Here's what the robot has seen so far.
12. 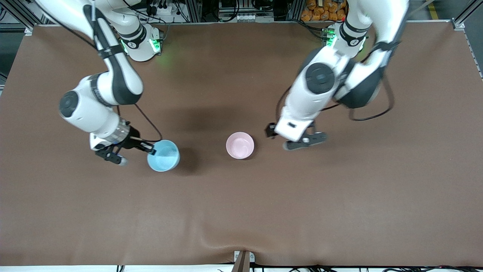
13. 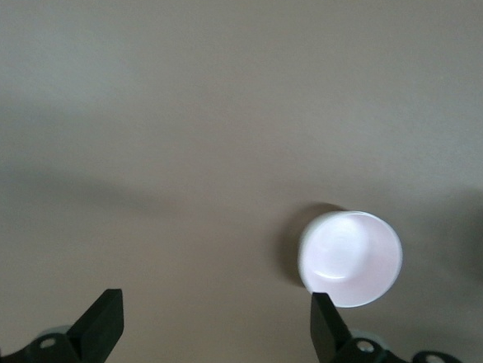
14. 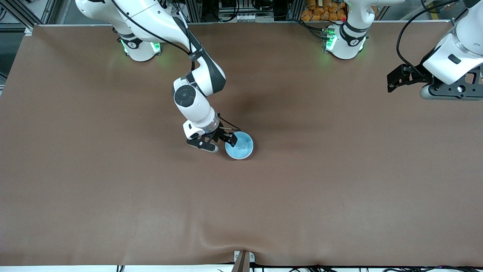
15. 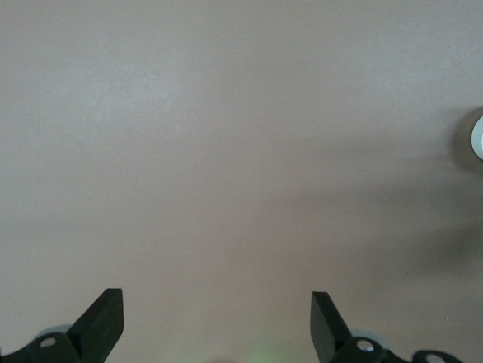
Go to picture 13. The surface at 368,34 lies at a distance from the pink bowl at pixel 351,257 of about 27 centimeters.
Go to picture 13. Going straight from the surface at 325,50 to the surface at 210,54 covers 14 centimeters.
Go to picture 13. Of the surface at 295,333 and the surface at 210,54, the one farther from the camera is the surface at 295,333.
